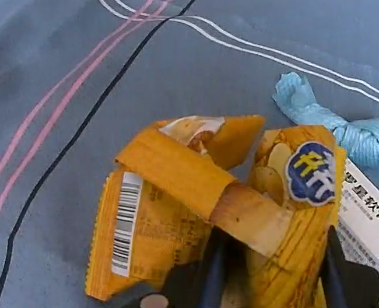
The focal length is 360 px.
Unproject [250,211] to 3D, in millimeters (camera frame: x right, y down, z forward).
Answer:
(18, 17, 103)

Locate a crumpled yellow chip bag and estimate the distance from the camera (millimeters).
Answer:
(228,217), 103 millimeters

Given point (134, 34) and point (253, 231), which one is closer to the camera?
point (253, 231)

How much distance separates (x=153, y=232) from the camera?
11.8 cm

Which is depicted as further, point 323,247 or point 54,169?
point 54,169

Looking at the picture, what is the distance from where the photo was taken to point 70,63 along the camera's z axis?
255 mm

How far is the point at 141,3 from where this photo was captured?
317 mm

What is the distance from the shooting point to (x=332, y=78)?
0.29 m

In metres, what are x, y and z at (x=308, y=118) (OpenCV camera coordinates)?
(0.081, -0.025, 0.236)

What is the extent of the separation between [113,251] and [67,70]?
0.559ft

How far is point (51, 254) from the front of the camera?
16.9 centimetres

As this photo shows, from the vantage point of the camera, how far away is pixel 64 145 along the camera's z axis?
0.694 ft

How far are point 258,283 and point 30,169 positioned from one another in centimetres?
15.3

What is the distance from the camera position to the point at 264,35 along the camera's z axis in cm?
31.4

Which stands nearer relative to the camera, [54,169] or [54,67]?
[54,169]

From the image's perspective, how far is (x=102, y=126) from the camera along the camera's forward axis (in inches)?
8.84

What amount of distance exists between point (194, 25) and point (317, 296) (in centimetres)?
26.0
